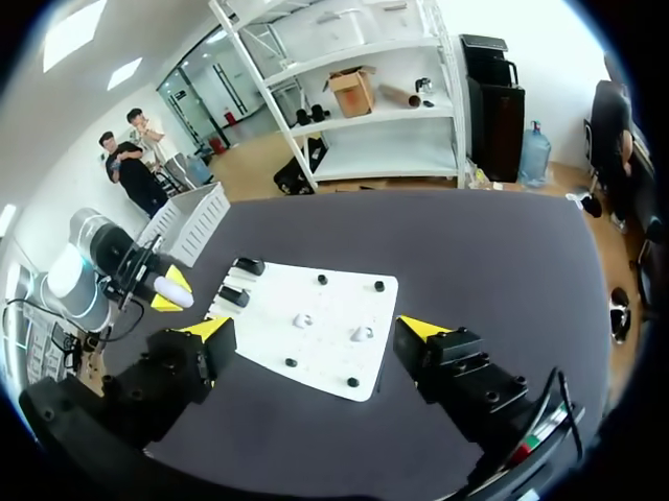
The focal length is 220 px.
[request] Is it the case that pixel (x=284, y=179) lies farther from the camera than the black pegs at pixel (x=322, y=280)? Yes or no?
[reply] yes
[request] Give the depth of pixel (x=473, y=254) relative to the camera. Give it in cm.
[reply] 25
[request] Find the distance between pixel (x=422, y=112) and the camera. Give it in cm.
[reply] 97
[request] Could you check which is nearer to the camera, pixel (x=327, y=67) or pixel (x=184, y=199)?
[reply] pixel (x=184, y=199)
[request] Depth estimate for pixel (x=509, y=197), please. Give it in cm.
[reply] 27
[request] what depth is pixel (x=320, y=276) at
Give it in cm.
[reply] 31
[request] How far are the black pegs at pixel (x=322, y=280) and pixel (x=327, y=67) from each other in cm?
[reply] 165
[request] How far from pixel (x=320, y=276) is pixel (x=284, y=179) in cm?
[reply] 162
